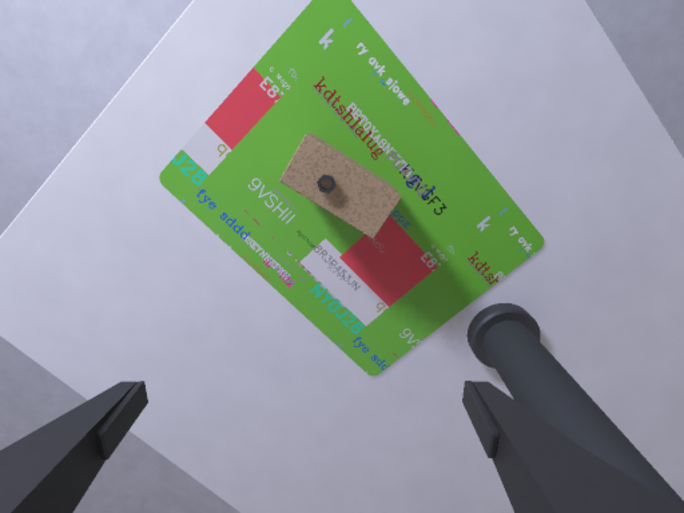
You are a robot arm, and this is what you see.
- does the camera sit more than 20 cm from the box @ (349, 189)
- yep
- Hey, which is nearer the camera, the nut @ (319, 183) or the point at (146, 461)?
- the nut @ (319, 183)
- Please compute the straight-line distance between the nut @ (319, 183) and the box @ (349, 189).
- 3 cm
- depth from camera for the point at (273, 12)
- 39 cm
